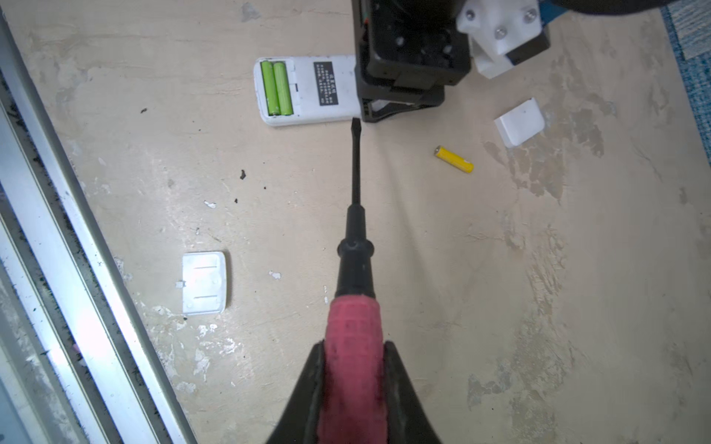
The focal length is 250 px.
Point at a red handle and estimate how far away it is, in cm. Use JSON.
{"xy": [354, 410], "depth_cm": 7.0}
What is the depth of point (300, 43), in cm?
24.0
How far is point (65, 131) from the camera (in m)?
0.20
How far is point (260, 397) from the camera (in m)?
0.22
